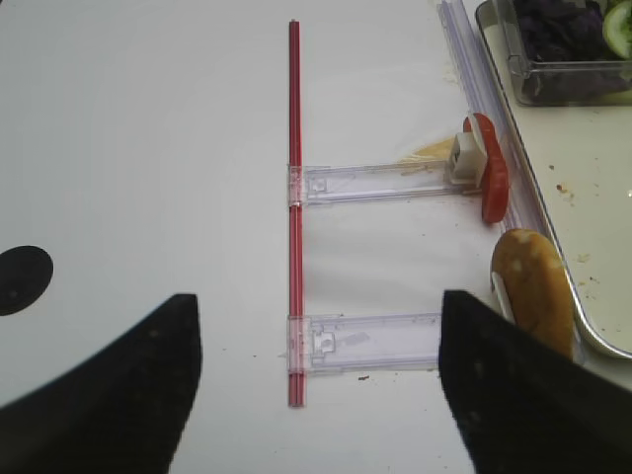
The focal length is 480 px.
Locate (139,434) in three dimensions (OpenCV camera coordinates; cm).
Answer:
(-3.1, 3.8, 8.4)

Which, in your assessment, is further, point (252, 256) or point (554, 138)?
point (554, 138)

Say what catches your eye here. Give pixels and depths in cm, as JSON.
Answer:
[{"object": "red strip", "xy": [293, 211], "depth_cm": 39.7}, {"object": "tomato slices", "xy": [491, 178], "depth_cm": 35.9}]

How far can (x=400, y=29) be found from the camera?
514 millimetres

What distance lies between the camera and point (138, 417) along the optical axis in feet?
0.28

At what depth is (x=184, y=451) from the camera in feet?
1.00

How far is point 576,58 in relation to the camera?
0.42 m

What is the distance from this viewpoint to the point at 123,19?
0.56 meters

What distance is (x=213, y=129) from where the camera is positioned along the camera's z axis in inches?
17.91

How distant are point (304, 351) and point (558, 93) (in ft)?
1.02

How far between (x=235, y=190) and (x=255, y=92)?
0.391 ft

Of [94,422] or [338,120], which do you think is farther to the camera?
[338,120]

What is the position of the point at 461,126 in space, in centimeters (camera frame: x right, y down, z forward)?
(12.9, -7.8, 43.4)

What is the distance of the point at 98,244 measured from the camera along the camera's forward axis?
1.294ft

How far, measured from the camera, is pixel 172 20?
0.55m

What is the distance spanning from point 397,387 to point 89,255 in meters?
0.26

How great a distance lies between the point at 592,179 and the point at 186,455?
1.188 ft
